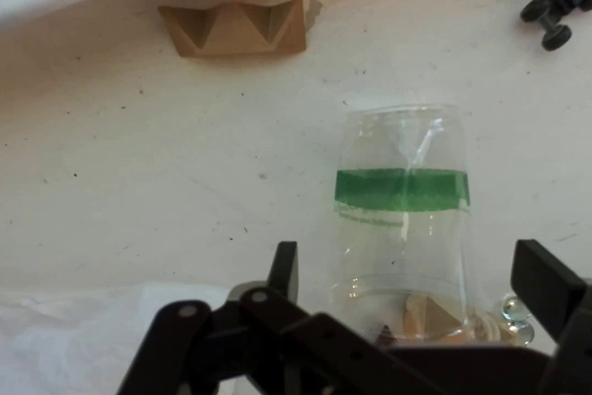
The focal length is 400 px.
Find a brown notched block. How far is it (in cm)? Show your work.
Location: (231, 29)
Edge pixels: (169, 32), (304, 25)
Span in pixels = √((304 − 169)² + (32 − 25)²) = 135 px
Physical span ≈ 6.4 cm
Distance from the camera = focal length × physical span / span in pixels = 400 × 6.4 / 135 = 19.0 cm
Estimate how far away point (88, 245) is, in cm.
23.9
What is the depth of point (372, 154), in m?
0.227
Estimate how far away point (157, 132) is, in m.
0.220
